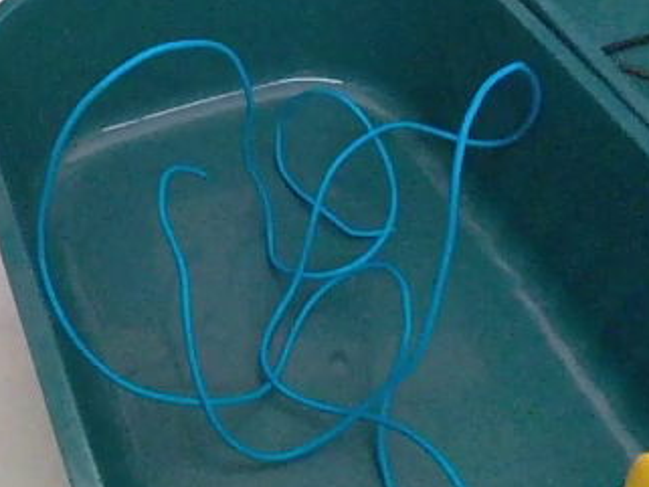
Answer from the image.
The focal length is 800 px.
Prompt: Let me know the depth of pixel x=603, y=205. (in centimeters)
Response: 23.1 cm.

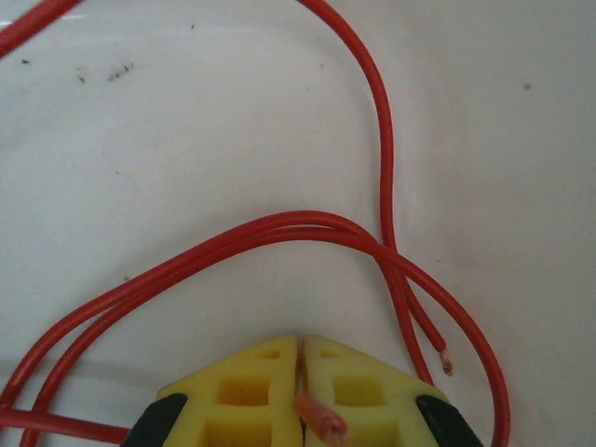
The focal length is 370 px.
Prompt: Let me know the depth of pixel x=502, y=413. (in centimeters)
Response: 9.4 cm.

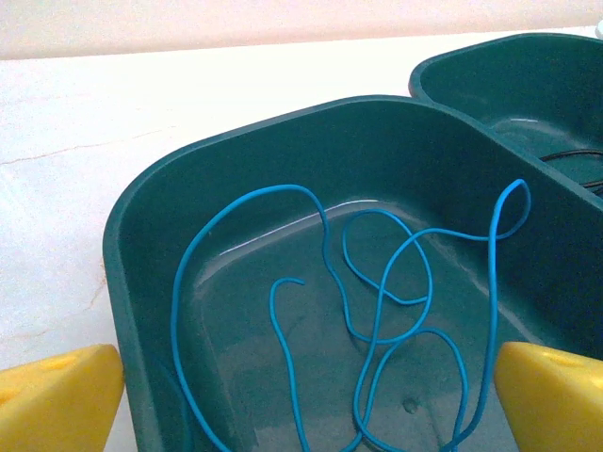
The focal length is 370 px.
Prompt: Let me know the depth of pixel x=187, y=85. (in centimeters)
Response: 33.4 cm.

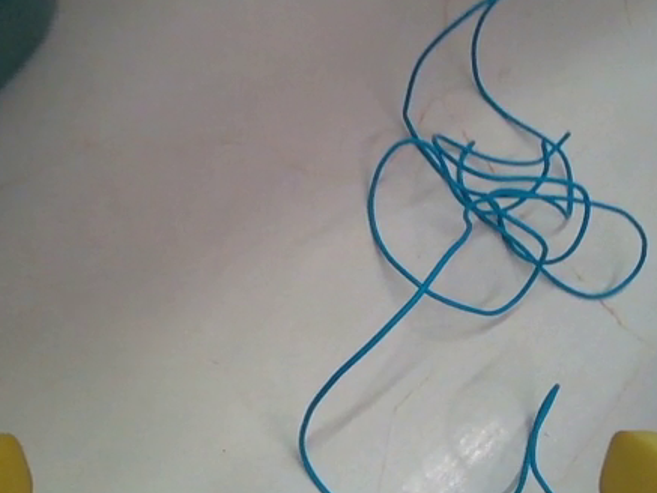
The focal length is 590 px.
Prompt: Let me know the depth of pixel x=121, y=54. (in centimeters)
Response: 19.2 cm.

